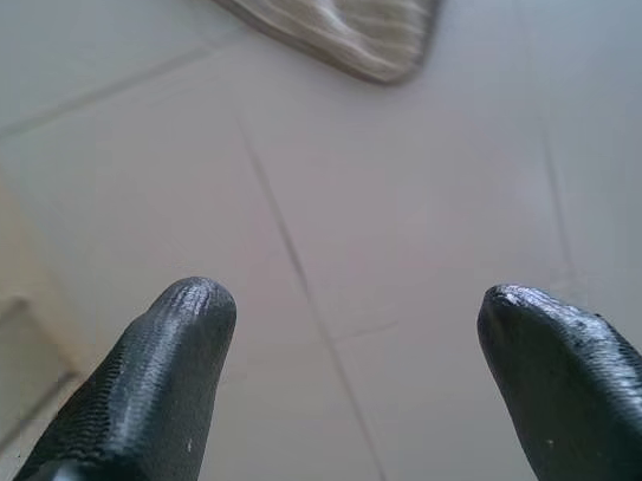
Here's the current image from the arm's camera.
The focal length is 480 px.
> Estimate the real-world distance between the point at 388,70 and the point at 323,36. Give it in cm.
4.9 centimetres
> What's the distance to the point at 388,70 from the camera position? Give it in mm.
323 millimetres
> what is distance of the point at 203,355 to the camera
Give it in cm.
8.5 centimetres
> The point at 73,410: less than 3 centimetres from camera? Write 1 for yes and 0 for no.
0
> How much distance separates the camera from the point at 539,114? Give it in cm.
35.0 centimetres
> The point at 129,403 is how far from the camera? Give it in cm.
6.1 centimetres
